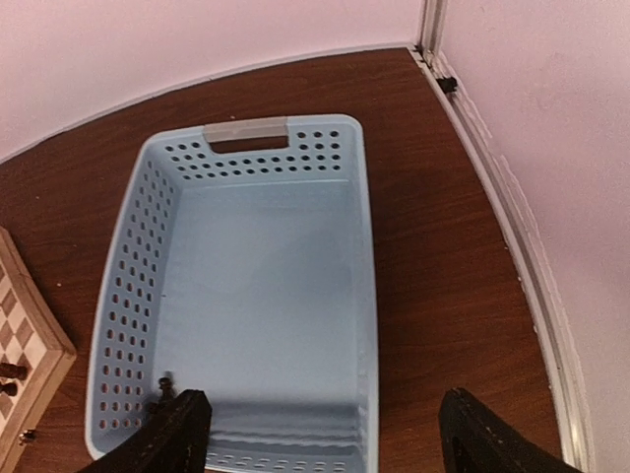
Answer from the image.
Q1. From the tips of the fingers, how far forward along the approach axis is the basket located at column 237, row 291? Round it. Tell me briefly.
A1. Approx. 19 cm.

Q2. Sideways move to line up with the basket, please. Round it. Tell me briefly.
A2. 8 cm left, more or less.

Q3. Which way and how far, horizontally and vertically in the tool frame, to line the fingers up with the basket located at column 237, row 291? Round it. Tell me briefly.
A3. You'd move 8 cm left and 8 cm down.

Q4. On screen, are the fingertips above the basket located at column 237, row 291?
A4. No.

